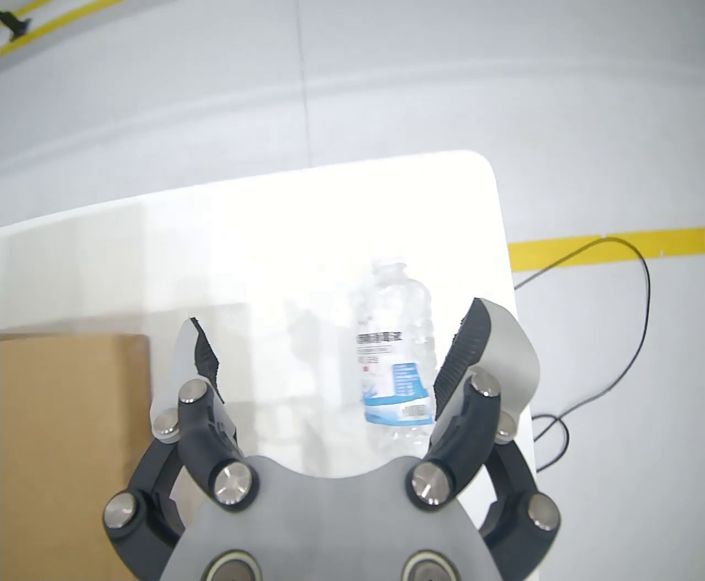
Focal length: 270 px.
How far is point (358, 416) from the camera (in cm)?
26.2
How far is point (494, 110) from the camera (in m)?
0.879
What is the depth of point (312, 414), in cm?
26.6
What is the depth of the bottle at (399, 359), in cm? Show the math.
Actual size ≈ 6.1 cm
Endpoints: (359, 363), (434, 356)
Apparent size = √((434 - 359)² + (363 - 356)²) = 75 px
Distance = focal length × actual size / apparent size = 270 × 6.1 / 75 = 22.0 cm
